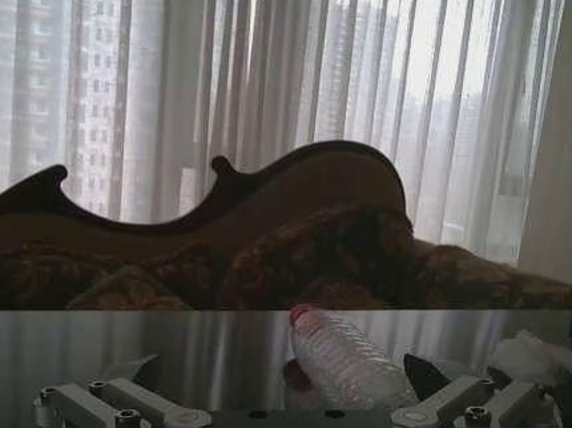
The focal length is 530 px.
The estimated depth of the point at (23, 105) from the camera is 2.12 metres.
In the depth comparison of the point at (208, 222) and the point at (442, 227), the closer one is the point at (208, 222).
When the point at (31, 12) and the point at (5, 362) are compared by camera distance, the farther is the point at (31, 12).
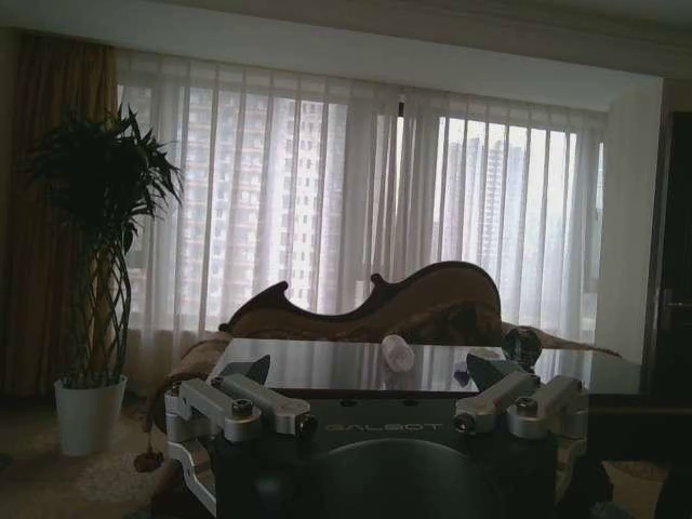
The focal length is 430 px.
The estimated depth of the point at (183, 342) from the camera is 2.92 metres.
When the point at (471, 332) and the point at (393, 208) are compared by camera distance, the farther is the point at (393, 208).
